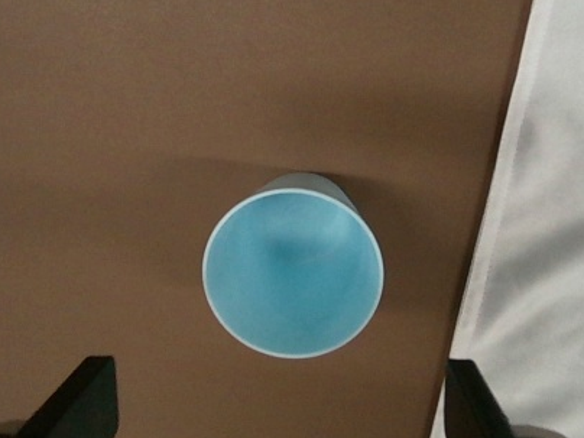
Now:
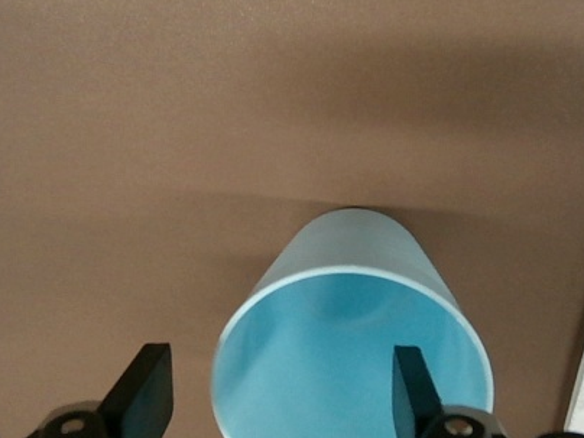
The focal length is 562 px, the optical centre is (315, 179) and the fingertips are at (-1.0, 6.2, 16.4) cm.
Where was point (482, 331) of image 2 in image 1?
[393, 267]
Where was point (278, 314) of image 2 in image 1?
[247, 240]
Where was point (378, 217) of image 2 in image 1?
[320, 179]
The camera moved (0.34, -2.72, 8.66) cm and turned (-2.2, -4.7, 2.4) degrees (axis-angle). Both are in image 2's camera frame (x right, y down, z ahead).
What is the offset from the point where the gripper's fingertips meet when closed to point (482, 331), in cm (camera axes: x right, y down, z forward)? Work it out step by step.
Match in image 1: (393, 267)
Lens distortion: small
Without the rotation = (393, 267) rotated by (2.2, 4.7, -2.4) degrees = (443, 242)
Disparity in y = 242 − 331 = -89 px
Pixels from centre = 242 − 179 = 63 px
Depth = (focal length × move down − pixels from centre × move ahead) / disparity = (562 × (-2.72) − 63 × 8.66) / (-89) = (-1528.64 − 545.58) / (-89) = -2074.22 / (-89) = 23.3 cm
Right of the camera = (x − centre x) × depth / focal length = (482 − 315) × 23.3 / 562 = 6.9 cm
Down from the camera = (y − centre y) × depth / focal length = (331 − 179) × 23.3 / 562 = 6.3 cm
Offset = (right, down, depth) − fingertips = (6.9, 6.3, 23.3) − (-1.0, 6.2, 16.4) = (7.9, 0.1, 6.9) cm
Is that point where the fingertips would close? no
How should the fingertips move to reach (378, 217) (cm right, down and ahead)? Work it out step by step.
Match in image 1: (320, 179)
Lens distortion: small
Without the rotation = (320, 179) rotated by (2.2, 4.7, -2.4) degrees = (366, 156)
Disparity in y = 156 − 217 = -61 px
Pixels from centre = 156 − 179 = -23 px
Depth = (focal length × move down − pixels from centre × move ahead) / disparity = (562 × (-2.72) − (-23) × 8.66) / (-61) = (-1528.64 − (-199.18)) / (-61) = -1329.46 / (-61) = 21.8 cm
Right of the camera = (x − centre x) × depth / focal length = (378 − 315) × 21.8 / 562 = 2.4 cm
Down from the camera = (y − centre y) × depth / focal length = (217 − 179) × 21.8 / 562 = 1.5 cm
Offset = (right, down, depth) − fingertips = (2.4, 1.5, 21.8) − (-1.0, 6.2, 16.4) = (3.4, -4.7, 5.4) cm
Is that point where the fingertips would close? no
